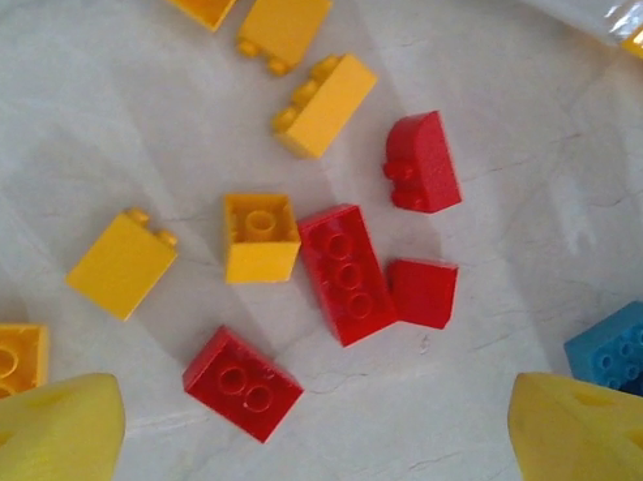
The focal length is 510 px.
<question>To keep the light blue block at x=628, y=342 from colliding with the small red block at x=231, y=377, which sideways direction in the image should it not be moved, right or left?</question>
<answer>left</answer>
<question>Which half of the photo would you search to find the light blue block at x=628, y=342, left or right?</question>
<answer>right</answer>
